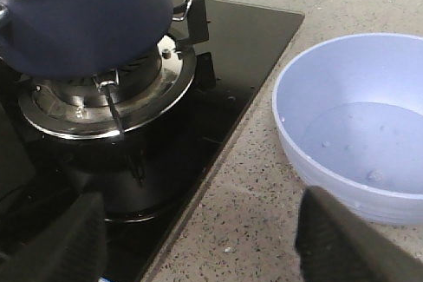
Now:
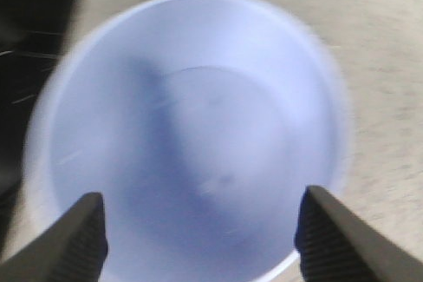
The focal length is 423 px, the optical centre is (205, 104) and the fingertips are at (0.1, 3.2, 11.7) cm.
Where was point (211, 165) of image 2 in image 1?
[377, 162]
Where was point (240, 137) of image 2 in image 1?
[412, 153]
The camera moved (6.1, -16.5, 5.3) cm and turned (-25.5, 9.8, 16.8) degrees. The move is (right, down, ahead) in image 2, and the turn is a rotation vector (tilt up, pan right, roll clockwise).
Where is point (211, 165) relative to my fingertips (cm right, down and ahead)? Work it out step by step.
Same point in image 1: (377, 162)
Lens distortion: small
With the camera's turn undone = (377, 162) rotated by (25.5, -9.8, -16.8) degrees = (287, -70)
Parallax in y = -70 - 165 = -235 px
Pixels from centre = -70 - 104 = -174 px
Depth = (focal length × move down - pixels from centre × move ahead) / parallax = (423 × (-16.5) - (-174) × 5.3) / (-235) = (-6979.5 - (-922.2)) / (-235) = -6057.3 / (-235) = 25.8 cm
Right of the camera = (x - centre x) × depth / focal length = (211 - 205) × 25.8 / 423 = 0.4 cm
Down from the camera = (y - centre y) × depth / focal length = (165 - 104) × 25.8 / 423 = 3.7 cm
From the fingertips = (right, down, depth) - fingertips = (0.4, 3.7, 25.8) - (0.1, 3.2, 11.7) = (0.3, 0.5, 14.1) cm
Would closing now pinch that exact spot? no
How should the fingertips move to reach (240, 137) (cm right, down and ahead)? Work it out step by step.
Same point in image 1: (412, 153)
Lens distortion: small
With the camera's turn undone = (412, 153) rotated by (25.5, -9.8, -16.8) degrees = (318, -89)
Parallax in y = -89 - 137 = -226 px
Pixels from centre = -89 - 104 = -193 px
Depth = (focal length × move down - pixels from centre × move ahead) / parallax = (423 × (-16.5) - (-193) × 5.3) / (-226) = (-6979.5 - (-1022.9)) / (-226) = -5956.6 / (-226) = 26.4 cm
Right of the camera = (x - centre x) × depth / focal length = (240 - 205) × 26.4 / 423 = 2.2 cm
Down from the camera = (y - centre y) × depth / focal length = (137 - 104) × 26.4 / 423 = 2.1 cm
From the fingertips = (right, down, depth) - fingertips = (2.2, 2.1, 26.4) - (0.1, 3.2, 11.7) = (2.1, -1.1, 14.7) cm
Would closing now pinch that exact spot? no
